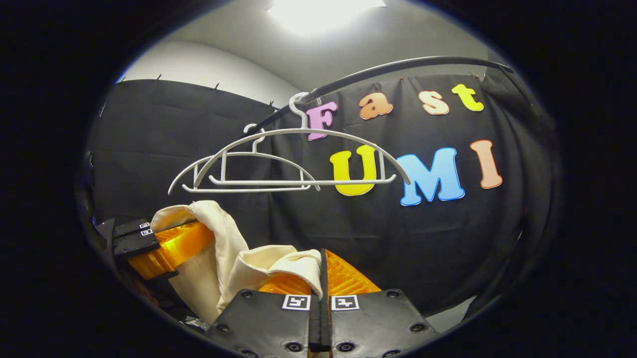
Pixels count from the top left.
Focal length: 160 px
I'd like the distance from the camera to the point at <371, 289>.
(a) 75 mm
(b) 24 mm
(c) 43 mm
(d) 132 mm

(a)

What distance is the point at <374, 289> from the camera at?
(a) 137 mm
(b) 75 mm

(b)

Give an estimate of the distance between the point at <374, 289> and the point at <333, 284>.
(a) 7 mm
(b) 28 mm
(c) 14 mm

(b)

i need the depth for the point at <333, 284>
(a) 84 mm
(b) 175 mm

(a)

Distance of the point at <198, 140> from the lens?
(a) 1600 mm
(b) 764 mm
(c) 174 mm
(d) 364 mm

(b)

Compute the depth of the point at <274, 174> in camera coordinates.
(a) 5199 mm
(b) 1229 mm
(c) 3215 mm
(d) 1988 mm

(b)

